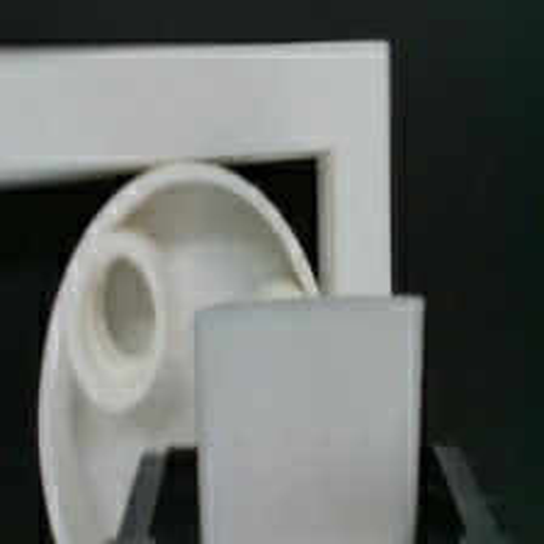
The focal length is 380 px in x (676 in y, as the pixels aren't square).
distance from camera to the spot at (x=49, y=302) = 15.4 cm.
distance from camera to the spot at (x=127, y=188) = 12.6 cm.
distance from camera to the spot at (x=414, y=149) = 16.3 cm.
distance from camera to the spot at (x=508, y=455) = 17.3 cm.
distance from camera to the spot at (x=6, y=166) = 12.3 cm.
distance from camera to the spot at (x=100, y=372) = 13.3 cm.
